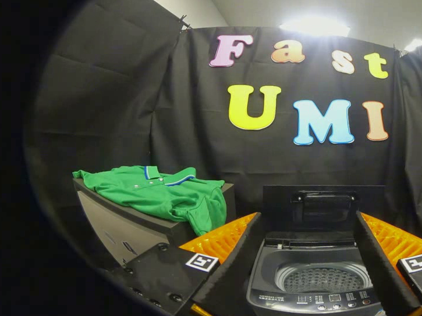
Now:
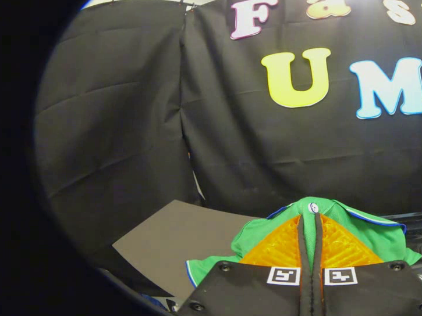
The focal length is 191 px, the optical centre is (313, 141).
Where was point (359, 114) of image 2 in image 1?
[295, 141]
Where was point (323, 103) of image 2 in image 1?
[268, 129]
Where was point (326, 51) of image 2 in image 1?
[278, 89]
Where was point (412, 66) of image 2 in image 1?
[342, 107]
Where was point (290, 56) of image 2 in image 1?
[250, 89]
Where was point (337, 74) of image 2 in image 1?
[283, 108]
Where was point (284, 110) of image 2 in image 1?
[237, 129]
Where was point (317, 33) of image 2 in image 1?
[275, 73]
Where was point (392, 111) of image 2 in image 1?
[322, 140]
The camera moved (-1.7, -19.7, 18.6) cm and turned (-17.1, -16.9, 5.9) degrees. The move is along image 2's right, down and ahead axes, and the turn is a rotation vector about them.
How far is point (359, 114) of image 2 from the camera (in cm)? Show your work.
In image 1: (295, 141)
Lens distortion: too large to triangulate
Depth by eye ≈ 87.1 cm
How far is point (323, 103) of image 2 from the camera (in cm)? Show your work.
In image 1: (268, 129)
Lens distortion: too large to triangulate
Depth by eye ≈ 88.5 cm
